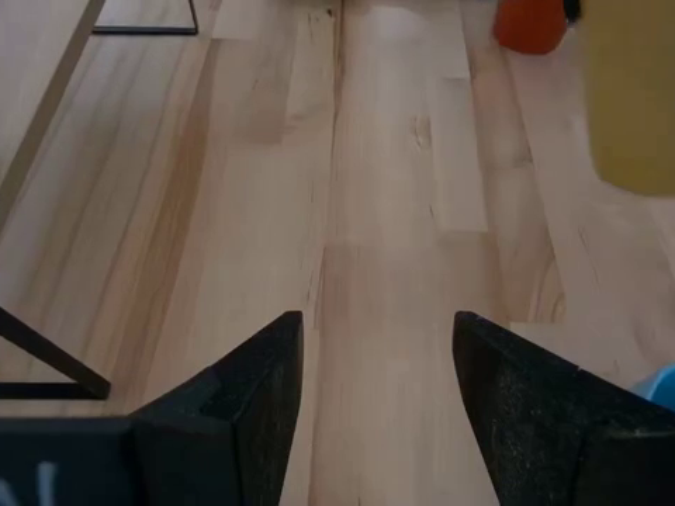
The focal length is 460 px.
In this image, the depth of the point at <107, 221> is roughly 37.1 cm.
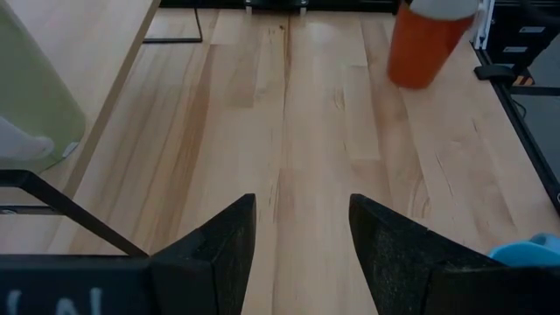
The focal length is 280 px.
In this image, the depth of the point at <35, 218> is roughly 33.0 cm.
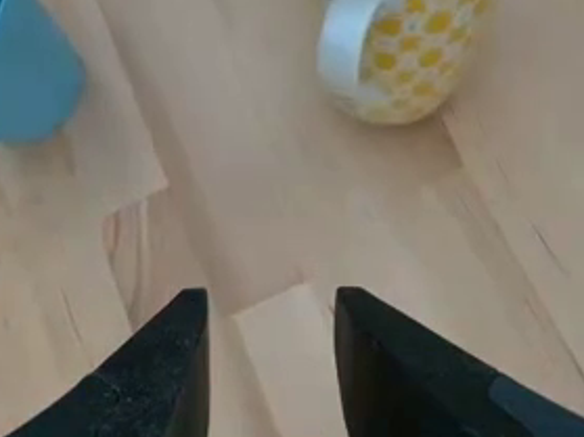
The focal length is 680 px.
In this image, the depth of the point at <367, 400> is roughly 9.1 cm.
